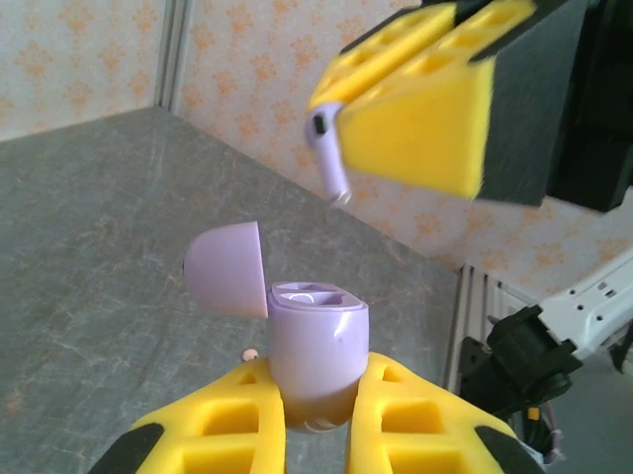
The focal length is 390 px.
Of the two, the charging case near (x=315, y=350) and the earbud near (x=331, y=163), the farther is the earbud.
Comparing the worktop near (x=89, y=217) and point (x=316, y=354), the more distant object is the worktop near (x=89, y=217).
Point (x=187, y=426) appears at a camera distance of 6.2cm.
The real-world distance between the worktop near (x=89, y=217) and the earbud near (x=331, y=163) is approximately 50.5cm.
Relative to point (x=549, y=33), point (x=62, y=139) is further back by 52.0cm.
The estimated depth of point (x=572, y=404) from the camera is 56.1cm.
